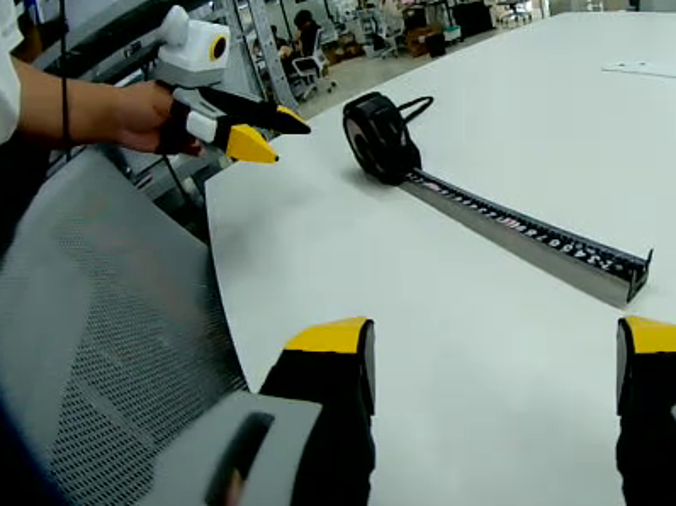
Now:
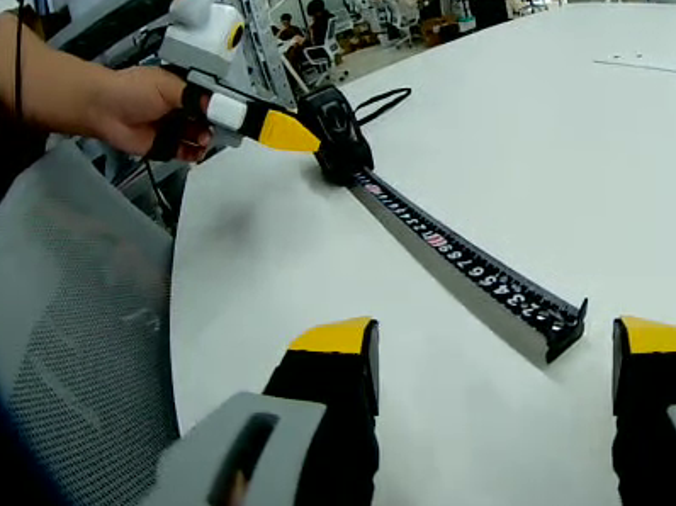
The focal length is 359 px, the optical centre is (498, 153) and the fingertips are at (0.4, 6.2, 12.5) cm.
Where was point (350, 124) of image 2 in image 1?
[402, 128]
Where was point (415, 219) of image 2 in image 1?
[483, 209]
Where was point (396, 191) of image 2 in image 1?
[455, 186]
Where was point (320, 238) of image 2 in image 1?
[377, 234]
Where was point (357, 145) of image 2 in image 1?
[408, 147]
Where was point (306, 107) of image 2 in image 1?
[357, 114]
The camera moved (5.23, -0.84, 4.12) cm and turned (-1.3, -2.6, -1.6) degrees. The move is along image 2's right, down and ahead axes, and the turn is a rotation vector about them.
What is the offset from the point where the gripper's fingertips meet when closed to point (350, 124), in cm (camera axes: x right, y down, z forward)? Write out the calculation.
In image 1: (402, 128)
Lens distortion: too large to triangulate
Depth by eye ≈ 30.3 cm
Right of the camera ≈ -13.3 cm
Down from the camera ≈ -2.6 cm
Offset = (right, down, depth) − fingertips = (-13.3, -2.6, 30.3) − (0.4, 6.2, 12.5) = (-13.7, -8.8, 17.8) cm
Between the fingers? no
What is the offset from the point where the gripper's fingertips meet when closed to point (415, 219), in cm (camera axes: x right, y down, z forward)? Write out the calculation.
In image 1: (483, 209)
Lens distortion: small
With the camera's turn undone = (483, 209) rotated by (1.3, 2.6, 1.6) degrees = (498, 200)
Parallax in x = 498 − 415 = 83 px
Pixels from centre = 498 − 498 = 0 px
Depth = (focal length × move right − pixels from centre × move ahead) / parallax = (359 × 5.23 − 0 × 4.12) / 83 = (1877.57 − 0) / 83 = 1877.57 / 83 = 22.6 cm
Right of the camera ≈ -5.4 cm
Down from the camera ≈ 4.3 cm
Offset = (right, down, depth) − fingertips = (-5.4, 4.3, 22.6) − (0.4, 6.2, 12.5) = (-5.8, -1.9, 10.1) cm
Between the fingers? no
